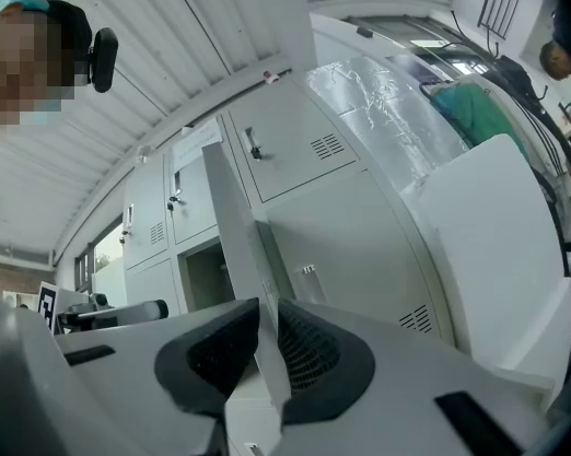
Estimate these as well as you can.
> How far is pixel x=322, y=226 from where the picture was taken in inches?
13.4 inches
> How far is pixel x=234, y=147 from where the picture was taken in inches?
17.9 inches
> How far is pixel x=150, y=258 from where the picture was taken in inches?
17.3 inches
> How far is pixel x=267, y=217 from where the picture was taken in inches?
14.0 inches
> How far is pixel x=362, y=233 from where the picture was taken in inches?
12.8 inches
